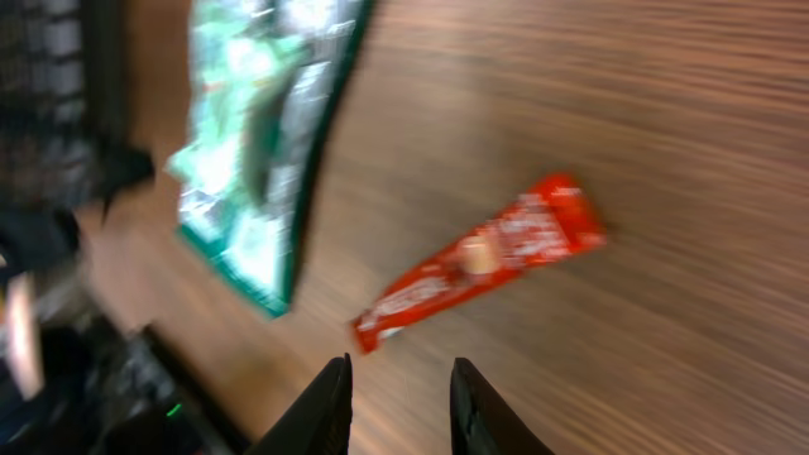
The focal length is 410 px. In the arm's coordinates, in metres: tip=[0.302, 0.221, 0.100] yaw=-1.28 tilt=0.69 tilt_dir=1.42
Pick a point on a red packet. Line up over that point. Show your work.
Red packet: at (487, 259)
Going straight down, the gripper lands at: (550, 274)
Offset right in the image ≈ -0.027 m
Offset up in the image ≈ 0.005 m
Image right, in the arm's axes = (cos(yaw), sin(yaw)) = (cos(-1.28), sin(-1.28)) = (0.287, -0.958)
Image up, in the arm's axes = (-sin(yaw), cos(yaw)) = (0.958, 0.287)
Move = offset right × image right + offset up × image up = -0.027 × (0.287, -0.958) + 0.005 × (0.958, 0.287) = (-0.003, 0.027) m
Target = tip + move = (0.302, 0.221) + (-0.003, 0.027) = (0.299, 0.248) m
Distance to move = √((-0.003)² + 0.027²) = 0.027 m
Lined up to begin with (within 0.02 m)? 0.027 ≥ 0.02, so no
